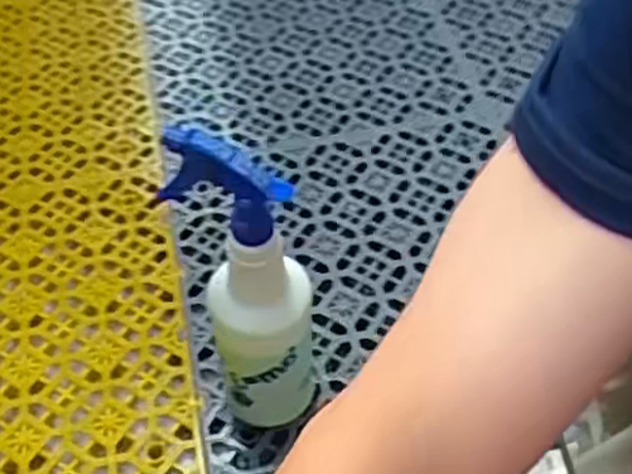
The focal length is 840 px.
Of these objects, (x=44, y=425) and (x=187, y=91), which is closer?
(x=44, y=425)

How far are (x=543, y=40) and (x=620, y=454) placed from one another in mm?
827

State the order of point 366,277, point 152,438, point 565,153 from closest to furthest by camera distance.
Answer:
point 565,153 → point 152,438 → point 366,277

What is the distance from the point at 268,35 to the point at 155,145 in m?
0.318

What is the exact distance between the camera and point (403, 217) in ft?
3.074

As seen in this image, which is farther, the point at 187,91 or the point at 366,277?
the point at 187,91

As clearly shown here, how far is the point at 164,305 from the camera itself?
87.3cm

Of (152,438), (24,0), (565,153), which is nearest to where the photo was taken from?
(565,153)

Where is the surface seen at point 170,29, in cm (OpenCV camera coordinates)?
(-22.1, -31.6, 127.6)

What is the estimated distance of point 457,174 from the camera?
0.992 metres

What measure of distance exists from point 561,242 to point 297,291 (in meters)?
0.371

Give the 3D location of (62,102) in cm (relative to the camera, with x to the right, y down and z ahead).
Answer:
(-35.5, -18.8, 116.6)

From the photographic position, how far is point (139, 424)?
787mm

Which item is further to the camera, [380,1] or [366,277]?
[380,1]

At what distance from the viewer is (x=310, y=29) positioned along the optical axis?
4.120ft

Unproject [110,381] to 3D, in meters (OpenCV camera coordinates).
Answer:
(-0.202, 0.142, 0.819)

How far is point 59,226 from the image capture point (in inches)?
37.98

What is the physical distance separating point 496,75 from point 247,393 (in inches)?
22.82

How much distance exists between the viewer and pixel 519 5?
1198 mm

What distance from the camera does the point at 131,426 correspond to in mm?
784

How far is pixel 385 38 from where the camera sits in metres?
1.186

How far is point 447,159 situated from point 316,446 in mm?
709

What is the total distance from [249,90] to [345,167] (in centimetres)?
21.8
